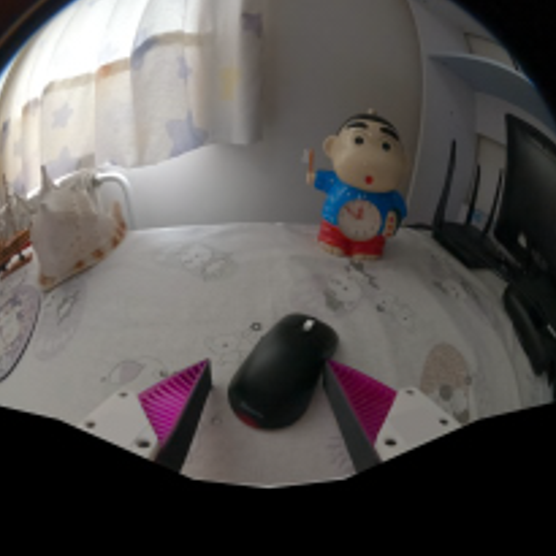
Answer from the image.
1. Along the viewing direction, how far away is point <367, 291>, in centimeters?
30.1 cm
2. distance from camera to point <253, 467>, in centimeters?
13.4 cm
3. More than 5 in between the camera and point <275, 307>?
Yes
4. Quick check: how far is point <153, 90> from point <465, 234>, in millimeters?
754 mm
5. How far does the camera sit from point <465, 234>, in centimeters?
41.9 cm
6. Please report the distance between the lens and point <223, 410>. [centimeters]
17.2 cm
